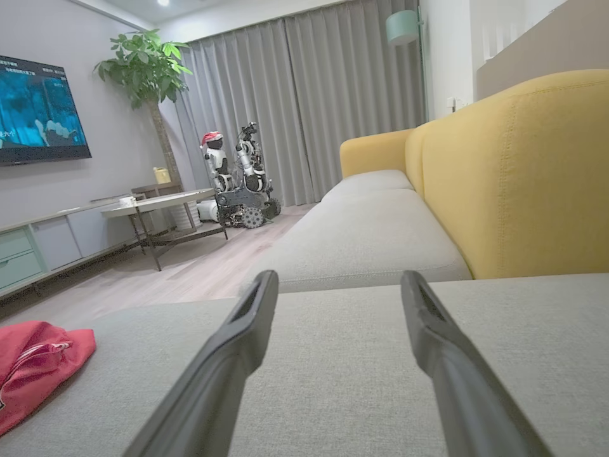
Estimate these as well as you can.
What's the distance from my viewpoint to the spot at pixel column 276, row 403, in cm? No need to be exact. 29 cm
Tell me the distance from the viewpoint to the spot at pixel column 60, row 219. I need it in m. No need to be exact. 2.21 m
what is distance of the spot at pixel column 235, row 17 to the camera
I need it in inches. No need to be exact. 144 in
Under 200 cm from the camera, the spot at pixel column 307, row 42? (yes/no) no
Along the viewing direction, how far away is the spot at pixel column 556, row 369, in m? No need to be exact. 0.26 m
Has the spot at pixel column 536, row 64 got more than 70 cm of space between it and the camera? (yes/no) yes
